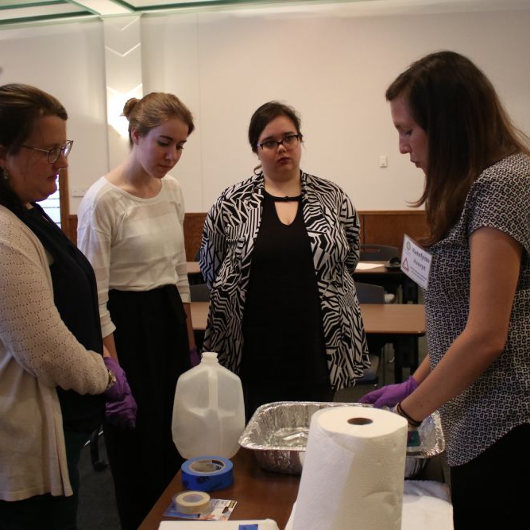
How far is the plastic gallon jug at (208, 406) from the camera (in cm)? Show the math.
Edge pixels: (208, 351), (208, 456)
True span ≈ 23.5 cm
Span in pixels = 456 − 351 = 105 px
Focal length ≈ 670 px
Depth = focal length × true span / span in pixels = 670 × 23.5 / 105 = 150.0 cm
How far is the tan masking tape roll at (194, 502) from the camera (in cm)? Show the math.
Edge pixels: (173, 502), (210, 502)
True span ≈ 6.5 cm
Span in pixels = 210 − 173 = 37 px
Depth = focal length × true span / span in pixels = 670 × 6.5 / 37 = 117.7 cm
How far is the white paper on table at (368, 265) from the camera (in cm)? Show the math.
Edge pixels: (356, 265), (383, 266)
True span ≈ 17.4 cm
Span in pixels = √((383 − 356)² + (266 − 265)²) = 27 px
Depth = focal length × true span / span in pixels = 670 × 17.4 / 27 = 431.8 cm
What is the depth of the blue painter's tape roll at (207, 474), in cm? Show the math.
Edge pixels: (181, 474), (233, 474)
True span ≈ 10.0 cm
Span in pixels = 233 − 181 = 52 px
Depth = focal length × true span / span in pixels = 670 × 10.0 / 52 = 128.8 cm
